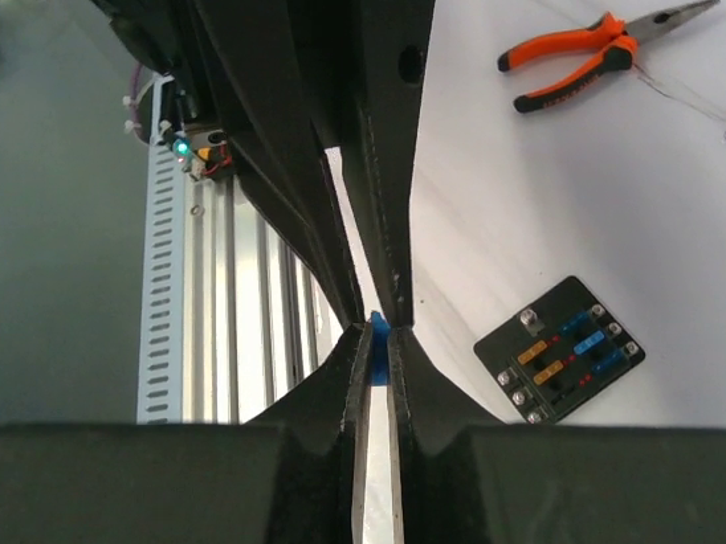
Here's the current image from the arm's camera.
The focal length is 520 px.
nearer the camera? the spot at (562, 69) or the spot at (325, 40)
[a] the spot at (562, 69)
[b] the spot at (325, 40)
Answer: [b]
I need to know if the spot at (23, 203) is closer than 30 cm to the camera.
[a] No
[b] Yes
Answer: [a]
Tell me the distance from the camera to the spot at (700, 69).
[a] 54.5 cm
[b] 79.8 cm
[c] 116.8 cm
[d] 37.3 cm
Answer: [d]
